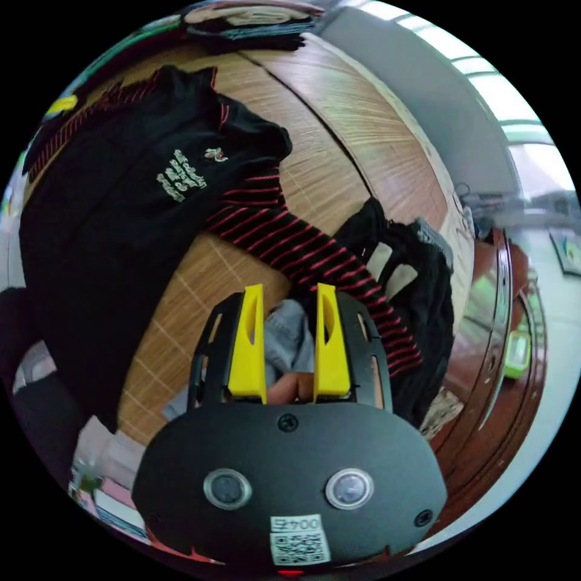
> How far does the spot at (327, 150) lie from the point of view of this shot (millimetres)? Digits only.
148
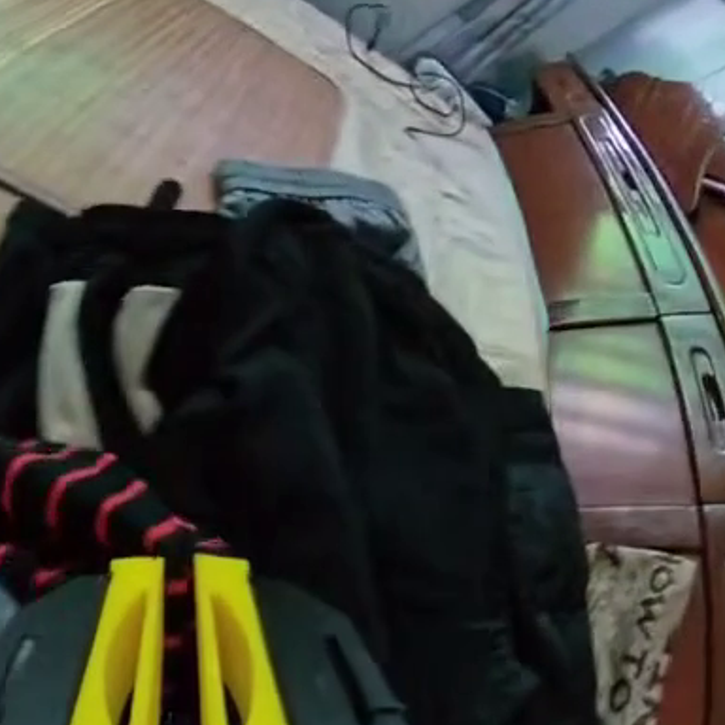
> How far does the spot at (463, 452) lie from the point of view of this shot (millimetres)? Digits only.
428
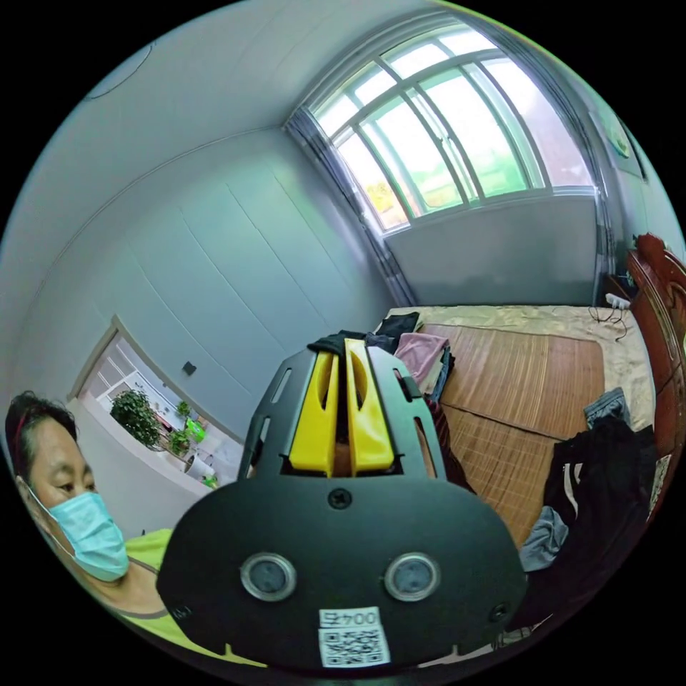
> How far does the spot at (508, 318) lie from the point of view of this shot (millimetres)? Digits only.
962
